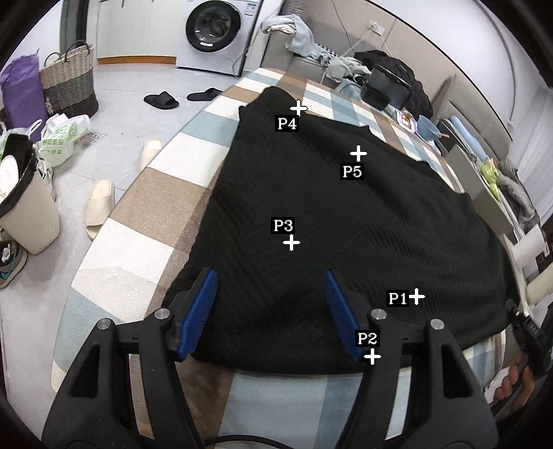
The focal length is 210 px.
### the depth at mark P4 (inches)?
11.6

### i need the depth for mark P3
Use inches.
6.9

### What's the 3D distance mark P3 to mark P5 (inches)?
7.3

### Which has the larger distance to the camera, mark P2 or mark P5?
mark P5

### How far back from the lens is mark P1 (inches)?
7.4

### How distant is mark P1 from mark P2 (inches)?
7.7

